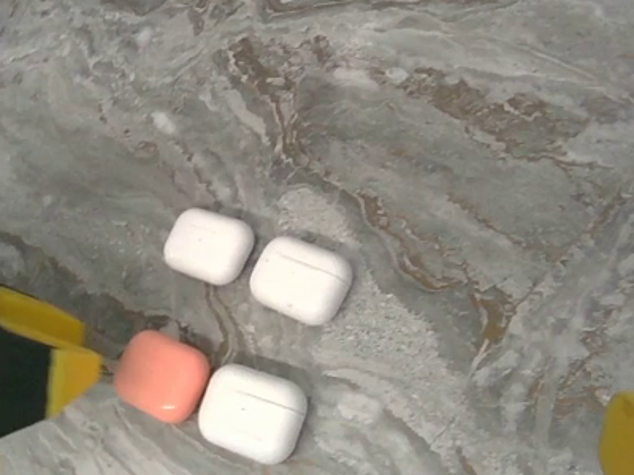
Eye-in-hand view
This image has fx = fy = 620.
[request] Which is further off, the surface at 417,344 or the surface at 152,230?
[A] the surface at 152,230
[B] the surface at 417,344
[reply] [A]
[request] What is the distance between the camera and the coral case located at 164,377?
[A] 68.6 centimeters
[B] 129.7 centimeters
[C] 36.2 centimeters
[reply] [C]
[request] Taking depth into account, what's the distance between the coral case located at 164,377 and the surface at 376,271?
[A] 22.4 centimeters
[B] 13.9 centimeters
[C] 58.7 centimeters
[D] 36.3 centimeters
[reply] [B]
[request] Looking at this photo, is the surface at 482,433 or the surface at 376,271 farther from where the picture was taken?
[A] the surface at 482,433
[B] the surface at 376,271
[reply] [B]
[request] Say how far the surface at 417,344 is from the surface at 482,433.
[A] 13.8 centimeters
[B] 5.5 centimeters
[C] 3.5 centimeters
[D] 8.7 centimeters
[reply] [B]
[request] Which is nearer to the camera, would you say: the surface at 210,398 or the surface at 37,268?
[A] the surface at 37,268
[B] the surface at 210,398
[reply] [B]
